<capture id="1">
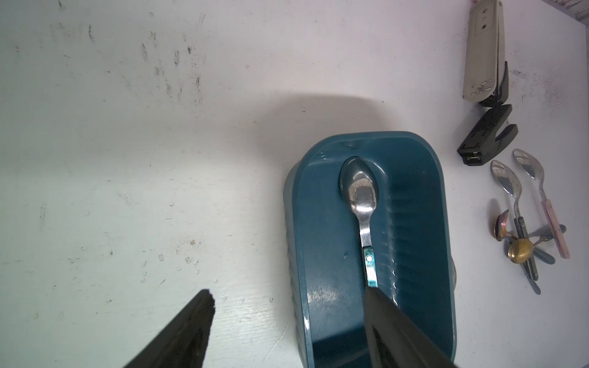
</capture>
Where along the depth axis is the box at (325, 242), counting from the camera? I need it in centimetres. 23.5
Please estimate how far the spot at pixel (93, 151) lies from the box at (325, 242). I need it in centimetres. 22.8
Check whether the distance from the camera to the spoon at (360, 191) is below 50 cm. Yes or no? Yes.
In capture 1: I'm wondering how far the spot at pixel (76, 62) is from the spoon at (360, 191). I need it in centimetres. 27.7
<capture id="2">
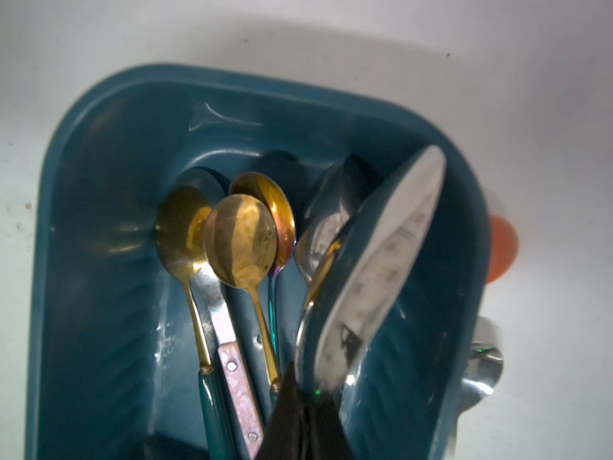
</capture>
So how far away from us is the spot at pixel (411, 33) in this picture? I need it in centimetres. 14.3
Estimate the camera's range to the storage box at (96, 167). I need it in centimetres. 10.8
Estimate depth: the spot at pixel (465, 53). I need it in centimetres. 14.4
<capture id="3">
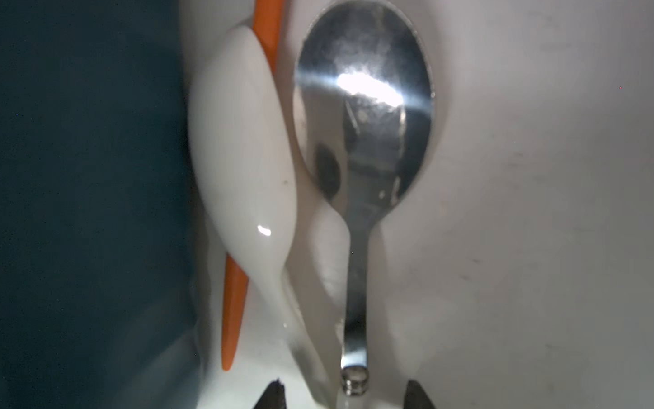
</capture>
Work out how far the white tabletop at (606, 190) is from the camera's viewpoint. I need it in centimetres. 7.1
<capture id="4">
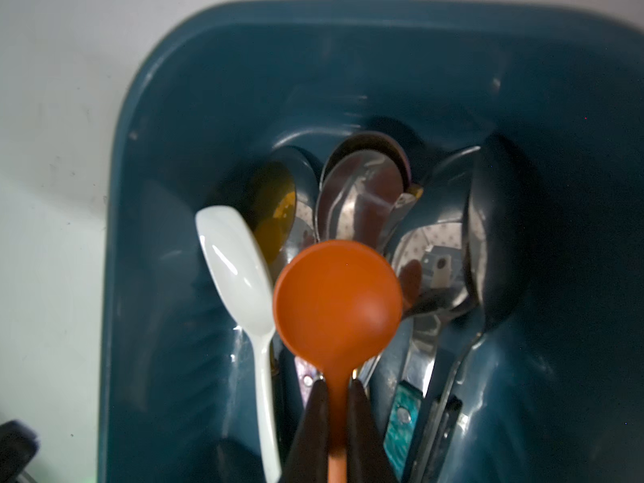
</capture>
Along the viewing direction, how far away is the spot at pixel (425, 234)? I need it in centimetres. 9.9
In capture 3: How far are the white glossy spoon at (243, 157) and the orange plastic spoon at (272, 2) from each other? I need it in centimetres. 3.6
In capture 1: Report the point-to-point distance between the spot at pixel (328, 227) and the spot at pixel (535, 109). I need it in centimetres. 48.4
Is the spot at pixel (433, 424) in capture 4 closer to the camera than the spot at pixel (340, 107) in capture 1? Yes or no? Yes.
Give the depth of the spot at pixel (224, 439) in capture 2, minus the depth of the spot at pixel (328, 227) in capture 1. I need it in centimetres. -7.8
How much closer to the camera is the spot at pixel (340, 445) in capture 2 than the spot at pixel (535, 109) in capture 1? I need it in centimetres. 33.2
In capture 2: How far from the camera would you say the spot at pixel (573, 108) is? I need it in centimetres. 14.8
